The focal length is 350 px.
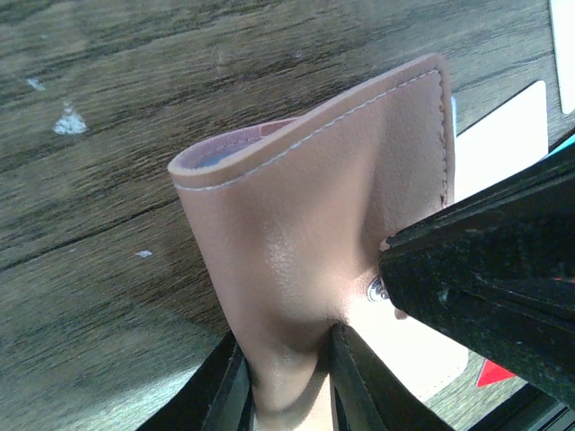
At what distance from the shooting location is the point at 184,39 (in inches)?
2.70

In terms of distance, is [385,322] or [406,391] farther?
[385,322]

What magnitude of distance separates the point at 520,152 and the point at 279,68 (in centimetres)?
9.6

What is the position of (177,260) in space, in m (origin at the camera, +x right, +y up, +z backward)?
(-0.027, -0.010, -0.083)

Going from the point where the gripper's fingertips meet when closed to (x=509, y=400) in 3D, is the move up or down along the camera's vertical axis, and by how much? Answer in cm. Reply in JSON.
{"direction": "down", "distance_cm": 7.5}

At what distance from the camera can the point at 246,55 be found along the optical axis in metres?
0.07

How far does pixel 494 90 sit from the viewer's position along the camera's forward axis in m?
0.11

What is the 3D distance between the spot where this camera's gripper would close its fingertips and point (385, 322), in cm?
2.7

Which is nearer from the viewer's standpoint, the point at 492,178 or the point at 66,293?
the point at 66,293

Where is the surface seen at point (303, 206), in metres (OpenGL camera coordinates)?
(0.002, 0.003, -0.070)

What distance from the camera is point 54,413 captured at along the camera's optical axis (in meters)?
0.08

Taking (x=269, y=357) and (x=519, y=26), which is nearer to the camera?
(x=269, y=357)

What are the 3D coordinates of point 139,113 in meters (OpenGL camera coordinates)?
(-0.030, 0.021, -0.070)

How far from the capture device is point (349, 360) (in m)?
0.07

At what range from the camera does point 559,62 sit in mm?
117

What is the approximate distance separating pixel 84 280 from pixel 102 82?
0.136ft

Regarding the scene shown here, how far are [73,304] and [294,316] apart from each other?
4.8 centimetres

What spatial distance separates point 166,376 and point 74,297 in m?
0.03

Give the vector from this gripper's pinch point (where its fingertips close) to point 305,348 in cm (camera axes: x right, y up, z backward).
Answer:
(0.3, 0.3, 1.0)

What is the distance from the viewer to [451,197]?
0.09 meters

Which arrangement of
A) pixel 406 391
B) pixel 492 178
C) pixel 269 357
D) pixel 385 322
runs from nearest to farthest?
pixel 406 391
pixel 269 357
pixel 385 322
pixel 492 178

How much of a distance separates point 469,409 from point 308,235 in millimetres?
164

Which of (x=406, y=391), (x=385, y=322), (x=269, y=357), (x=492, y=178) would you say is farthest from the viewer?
(x=492, y=178)

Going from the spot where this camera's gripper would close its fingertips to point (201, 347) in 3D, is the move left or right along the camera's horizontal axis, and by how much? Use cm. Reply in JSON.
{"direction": "left", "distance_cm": 2.5}

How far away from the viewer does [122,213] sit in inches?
2.93

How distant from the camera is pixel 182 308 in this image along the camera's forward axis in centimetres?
8.8
